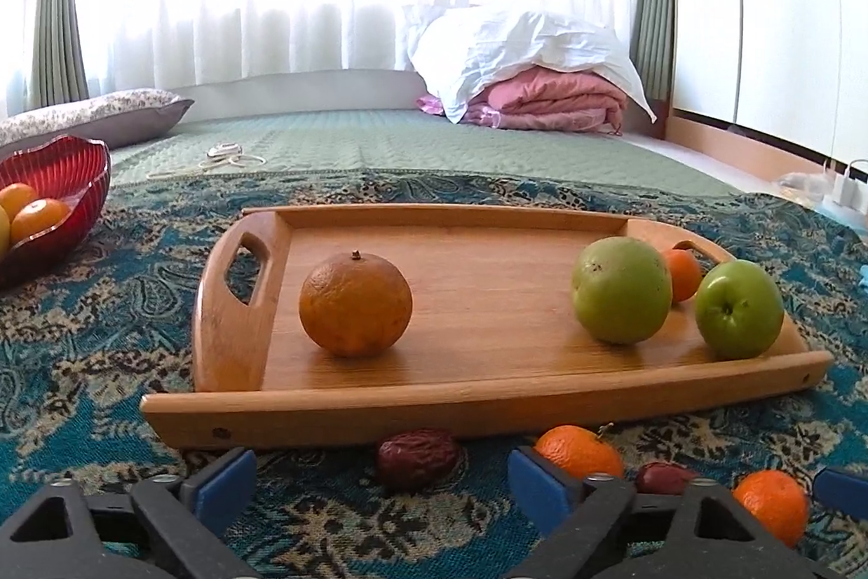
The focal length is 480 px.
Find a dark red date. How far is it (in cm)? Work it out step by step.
Location: (418, 457)
Edges: (376, 468), (462, 451)
Size in pixels = √((462 - 376)² + (468 - 451)²) = 88 px
Real size ≈ 3.2 cm
Distance from the camera = focal length × real size / size in pixels = 480 × 3.2 / 88 = 17.5 cm
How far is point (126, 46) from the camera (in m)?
1.282
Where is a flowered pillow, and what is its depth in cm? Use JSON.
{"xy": [84, 117], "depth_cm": 97.9}
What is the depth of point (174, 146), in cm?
95.4
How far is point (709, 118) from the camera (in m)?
1.237
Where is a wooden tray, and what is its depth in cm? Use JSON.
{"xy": [237, 343], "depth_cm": 21.1}
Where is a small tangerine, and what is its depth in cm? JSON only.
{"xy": [682, 272], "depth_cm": 27.1}
